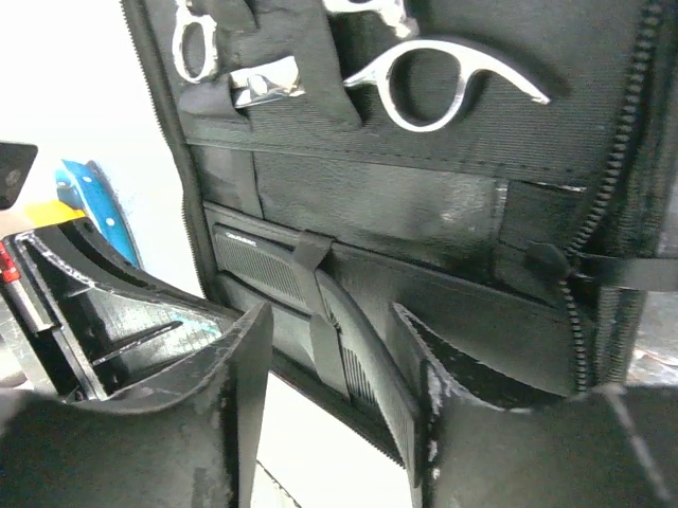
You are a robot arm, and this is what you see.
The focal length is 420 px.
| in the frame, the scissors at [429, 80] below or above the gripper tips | Above. |
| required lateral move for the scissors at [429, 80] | Right. |
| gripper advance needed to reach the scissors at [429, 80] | 2 cm. |
